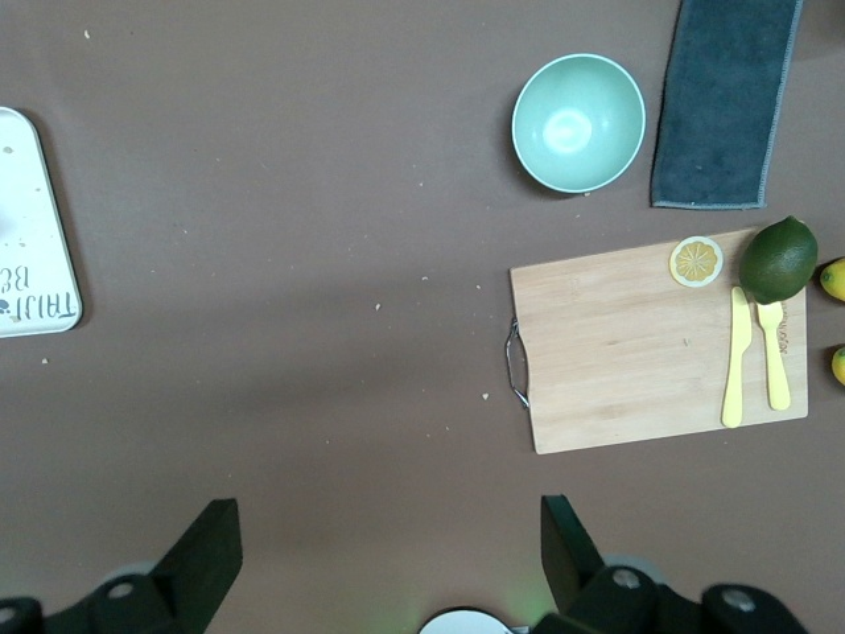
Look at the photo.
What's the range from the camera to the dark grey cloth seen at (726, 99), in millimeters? 546 millimeters
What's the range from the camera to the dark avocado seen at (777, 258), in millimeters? 518 millimeters
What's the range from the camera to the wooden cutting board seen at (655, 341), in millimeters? 600 millimeters
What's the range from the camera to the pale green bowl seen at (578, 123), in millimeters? 554 millimeters
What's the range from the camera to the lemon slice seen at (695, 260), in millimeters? 574 millimeters
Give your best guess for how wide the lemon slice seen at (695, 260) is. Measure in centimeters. 5.9 centimeters
